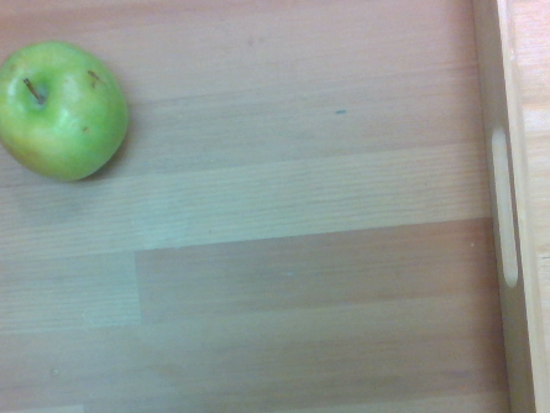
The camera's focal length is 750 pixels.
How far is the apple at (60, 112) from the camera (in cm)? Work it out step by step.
Actual span ≈ 6.9 cm
Edges: (7, 59), (107, 159)
Apparent span = √((107 − 7)² + (159 − 59)²) = 141 px
Depth = focal length × actual span / apparent span = 750 × 6.9 / 141 = 36.7 cm
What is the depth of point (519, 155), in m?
0.382
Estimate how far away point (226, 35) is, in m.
0.422
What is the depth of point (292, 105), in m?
0.420
